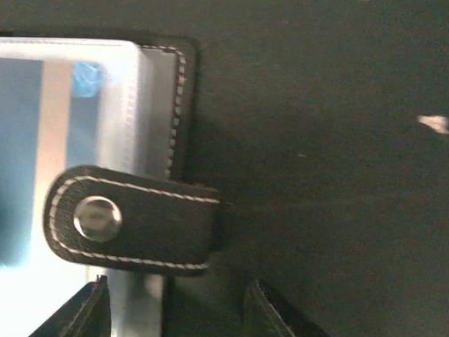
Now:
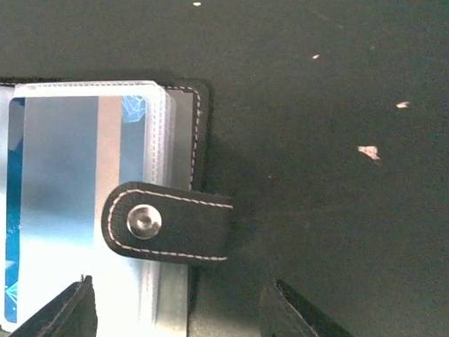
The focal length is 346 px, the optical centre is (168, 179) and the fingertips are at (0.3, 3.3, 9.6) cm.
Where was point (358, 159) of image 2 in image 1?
[416, 133]
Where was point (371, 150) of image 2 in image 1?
[438, 121]
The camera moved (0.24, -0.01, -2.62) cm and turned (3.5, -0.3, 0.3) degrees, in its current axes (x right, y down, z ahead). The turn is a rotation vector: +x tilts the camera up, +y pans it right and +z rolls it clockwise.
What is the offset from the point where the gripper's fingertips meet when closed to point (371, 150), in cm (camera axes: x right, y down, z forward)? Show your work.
Same point in image 1: (438, 121)
Lens distortion: small
Corrected for the turn = (438, 121) rotated by (-3.5, 0.3, -0.3) degrees = (438, 141)
Parallax in x = 438 − 371 = 67 px
Pixels from centre = 438 − 168 = 270 px
Depth = (focal length × move right − pixels from centre × move ahead) / parallax = (346 × 0.24 − 270 × (-2.62)) / 67 = (83.04 − (-707.4)) / 67 = 790.44 / 67 = 11.8 cm
Right of the camera = (x − centre x) × depth / focal length = (371 − 168) × 11.8 / 346 = 6.9 cm
Down from the camera = (y − centre y) × depth / focal length = (150 − 179) × 11.8 / 346 = -1.0 cm
Offset = (right, down, depth) − fingertips = (6.9, -1.0, 11.8) − (0.3, 3.3, 9.6) = (6.6, -4.3, 2.2) cm
Would closing now pinch that exact spot? no
